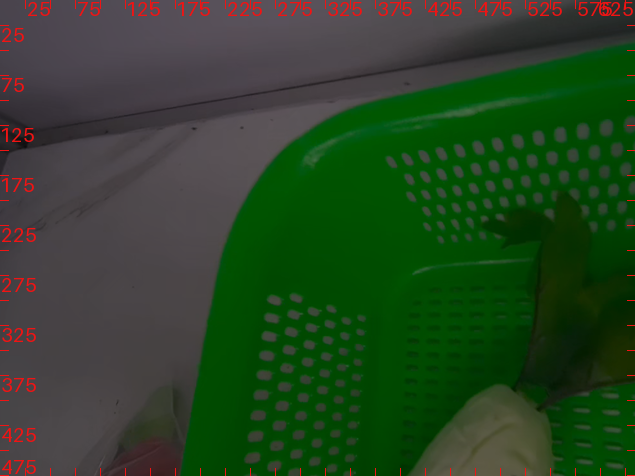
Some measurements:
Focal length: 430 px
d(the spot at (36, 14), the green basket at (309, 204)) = 31 cm.
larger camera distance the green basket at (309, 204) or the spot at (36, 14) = The spot at (36, 14).
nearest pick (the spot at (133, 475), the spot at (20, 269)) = The spot at (133, 475).
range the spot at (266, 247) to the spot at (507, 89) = 11 cm.
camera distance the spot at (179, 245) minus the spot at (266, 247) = 18 cm.
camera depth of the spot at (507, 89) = 14 cm.
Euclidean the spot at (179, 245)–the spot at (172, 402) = 11 cm.
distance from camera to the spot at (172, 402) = 31 cm.
